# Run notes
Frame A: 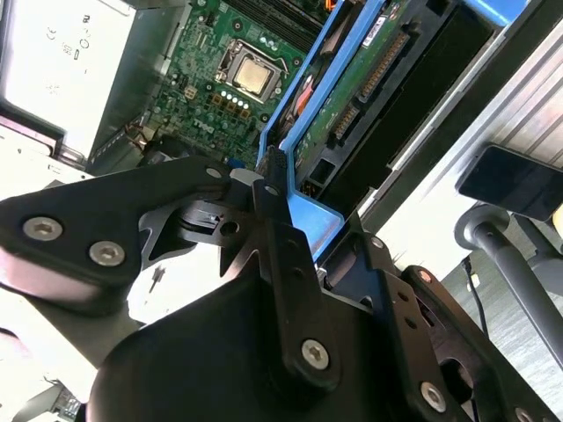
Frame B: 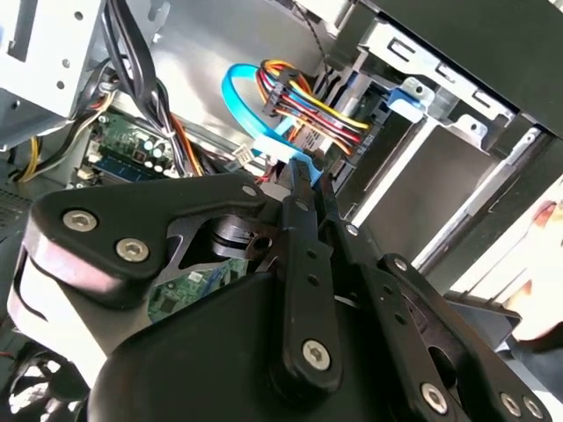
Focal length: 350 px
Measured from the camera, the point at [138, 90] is 20.8cm away.
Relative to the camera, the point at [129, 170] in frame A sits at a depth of 9.2cm.
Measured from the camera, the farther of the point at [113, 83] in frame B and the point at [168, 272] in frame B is the point at [113, 83] in frame B.
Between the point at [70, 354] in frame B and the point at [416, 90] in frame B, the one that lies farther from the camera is the point at [416, 90] in frame B.
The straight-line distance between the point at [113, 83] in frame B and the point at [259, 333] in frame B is 25.6cm.
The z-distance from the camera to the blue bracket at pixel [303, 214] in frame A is 12.9cm.
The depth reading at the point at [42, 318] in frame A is 6.2cm.
